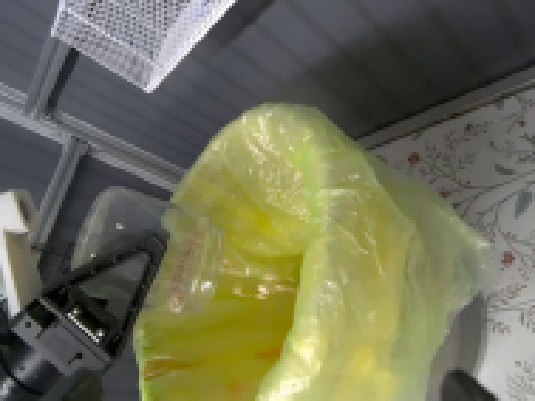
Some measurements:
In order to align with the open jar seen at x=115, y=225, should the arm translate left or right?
left
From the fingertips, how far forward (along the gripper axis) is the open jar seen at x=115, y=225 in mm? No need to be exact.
151
